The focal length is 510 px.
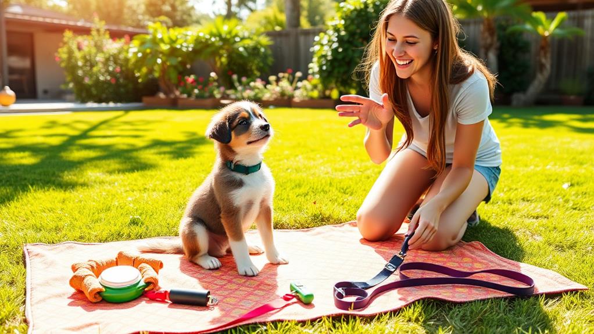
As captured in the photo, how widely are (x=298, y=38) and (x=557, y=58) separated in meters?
8.01

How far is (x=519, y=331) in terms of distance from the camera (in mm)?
2467

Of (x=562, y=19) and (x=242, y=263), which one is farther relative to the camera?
(x=562, y=19)

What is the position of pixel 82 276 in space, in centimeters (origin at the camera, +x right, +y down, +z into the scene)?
(-120, 61, 285)

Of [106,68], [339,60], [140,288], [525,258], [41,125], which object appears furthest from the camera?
[106,68]

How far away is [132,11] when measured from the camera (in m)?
50.8

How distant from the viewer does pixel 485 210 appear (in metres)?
4.65

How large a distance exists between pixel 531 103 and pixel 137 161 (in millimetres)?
11599

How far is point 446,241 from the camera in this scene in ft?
12.1

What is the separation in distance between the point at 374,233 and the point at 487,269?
0.94m

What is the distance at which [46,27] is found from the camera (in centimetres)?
1962

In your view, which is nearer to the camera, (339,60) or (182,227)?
(182,227)

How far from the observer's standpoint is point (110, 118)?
39.0 ft

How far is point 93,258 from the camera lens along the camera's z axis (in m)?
3.46

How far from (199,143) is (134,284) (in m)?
5.34

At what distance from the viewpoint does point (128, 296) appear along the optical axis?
280 centimetres

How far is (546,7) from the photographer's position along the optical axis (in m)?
19.3

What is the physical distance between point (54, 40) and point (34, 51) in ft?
3.46

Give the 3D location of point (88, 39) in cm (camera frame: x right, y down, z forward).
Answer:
(-698, -427, 1712)

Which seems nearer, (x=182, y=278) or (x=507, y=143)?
(x=182, y=278)

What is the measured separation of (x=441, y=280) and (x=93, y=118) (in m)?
10.5

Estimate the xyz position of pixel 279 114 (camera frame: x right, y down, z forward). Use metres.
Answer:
(-0.40, -1.24, 12.00)

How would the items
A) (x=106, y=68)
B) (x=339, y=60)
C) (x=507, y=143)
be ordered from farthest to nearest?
(x=106, y=68), (x=339, y=60), (x=507, y=143)
